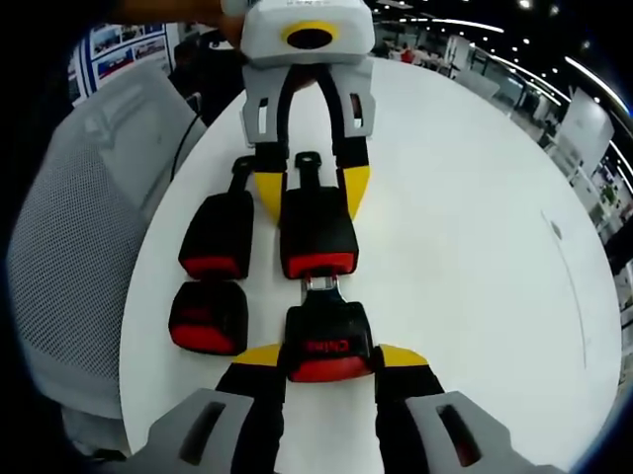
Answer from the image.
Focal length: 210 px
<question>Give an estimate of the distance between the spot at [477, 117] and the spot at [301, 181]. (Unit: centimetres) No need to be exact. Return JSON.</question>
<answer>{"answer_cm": 67}</answer>
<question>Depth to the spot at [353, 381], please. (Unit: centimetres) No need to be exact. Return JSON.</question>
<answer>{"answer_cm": 12}</answer>
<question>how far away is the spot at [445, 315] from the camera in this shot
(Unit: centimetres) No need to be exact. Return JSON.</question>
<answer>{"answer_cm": 14}</answer>
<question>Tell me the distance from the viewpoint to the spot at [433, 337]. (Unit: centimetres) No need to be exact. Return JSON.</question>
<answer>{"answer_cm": 13}</answer>
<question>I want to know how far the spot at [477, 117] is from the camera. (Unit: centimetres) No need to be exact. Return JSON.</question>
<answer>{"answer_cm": 44}</answer>
